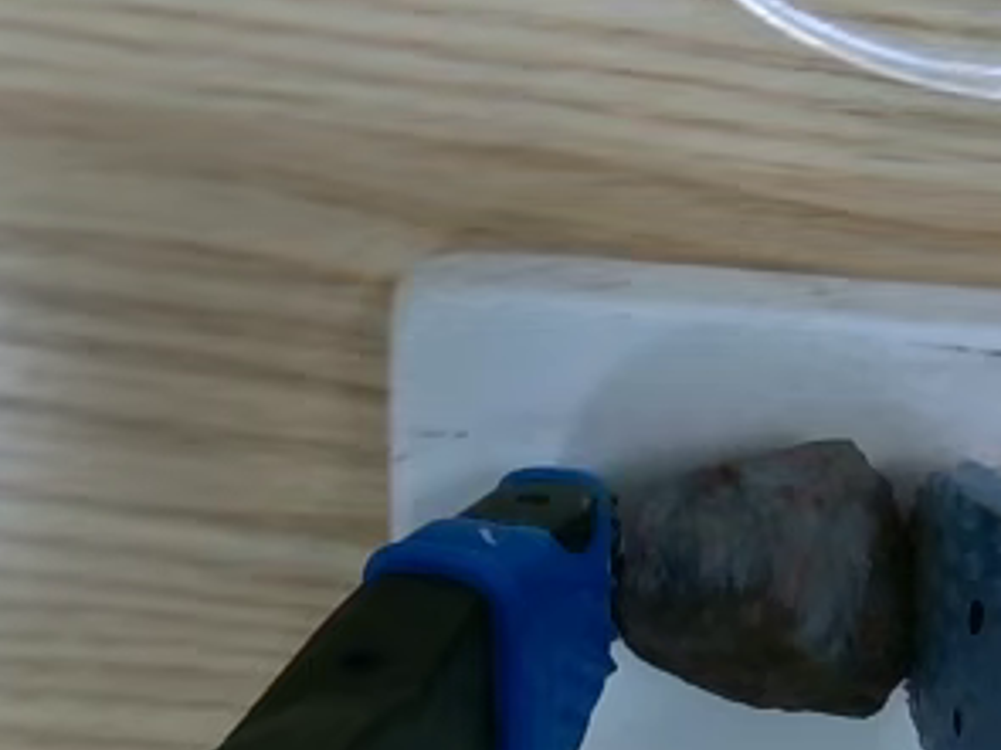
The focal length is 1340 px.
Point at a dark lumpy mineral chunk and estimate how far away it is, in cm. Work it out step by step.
Pixel: (761, 585)
Edges: (619, 578), (911, 578)
Size in pixels = 911 − 619 = 292 px
Real size ≈ 2.8 cm
Depth = focal length × real size ÷ size in pixels = 1340 × 2.8 ÷ 292 = 12.8 cm
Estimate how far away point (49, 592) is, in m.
0.131
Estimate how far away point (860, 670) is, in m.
0.127
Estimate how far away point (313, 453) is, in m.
0.124
